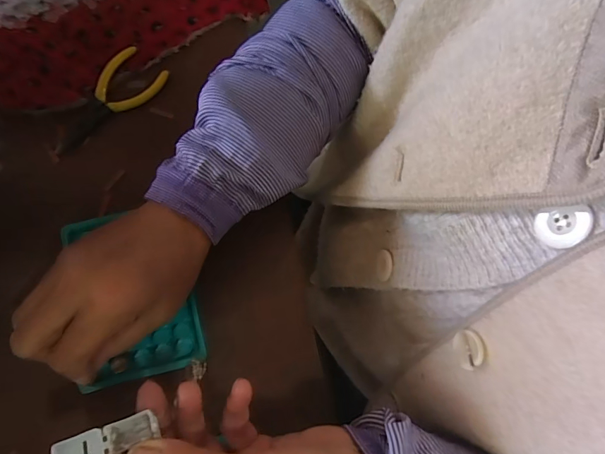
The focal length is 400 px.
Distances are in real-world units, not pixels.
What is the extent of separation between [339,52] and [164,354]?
0.847 feet

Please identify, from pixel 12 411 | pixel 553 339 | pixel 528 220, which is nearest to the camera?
pixel 553 339

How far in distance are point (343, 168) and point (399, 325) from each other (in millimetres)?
155

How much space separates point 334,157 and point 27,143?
28.4 centimetres

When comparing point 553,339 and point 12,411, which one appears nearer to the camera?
point 553,339

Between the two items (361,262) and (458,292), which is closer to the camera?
(458,292)

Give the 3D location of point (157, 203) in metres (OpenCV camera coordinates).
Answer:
(-0.102, -0.016, 0.279)

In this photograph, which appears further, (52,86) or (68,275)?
(52,86)

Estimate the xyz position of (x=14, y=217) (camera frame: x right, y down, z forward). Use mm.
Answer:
(-240, -7, 324)

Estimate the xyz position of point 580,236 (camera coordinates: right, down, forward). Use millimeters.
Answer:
(130, 5, 196)

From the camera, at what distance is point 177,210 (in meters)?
0.274

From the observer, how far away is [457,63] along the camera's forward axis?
0.754ft

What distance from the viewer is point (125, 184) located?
34.8 centimetres

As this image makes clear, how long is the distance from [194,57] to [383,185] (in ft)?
0.807

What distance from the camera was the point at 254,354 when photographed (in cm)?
29.7

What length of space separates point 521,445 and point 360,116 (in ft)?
0.815

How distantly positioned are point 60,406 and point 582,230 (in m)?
0.341

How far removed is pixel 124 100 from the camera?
37.2 centimetres

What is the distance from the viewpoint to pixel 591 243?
0.614 feet

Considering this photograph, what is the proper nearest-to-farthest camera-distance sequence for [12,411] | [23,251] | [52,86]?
[12,411] → [23,251] → [52,86]

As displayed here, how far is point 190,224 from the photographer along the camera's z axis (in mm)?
274

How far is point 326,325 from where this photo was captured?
0.422 m

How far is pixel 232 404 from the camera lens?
8.80 inches
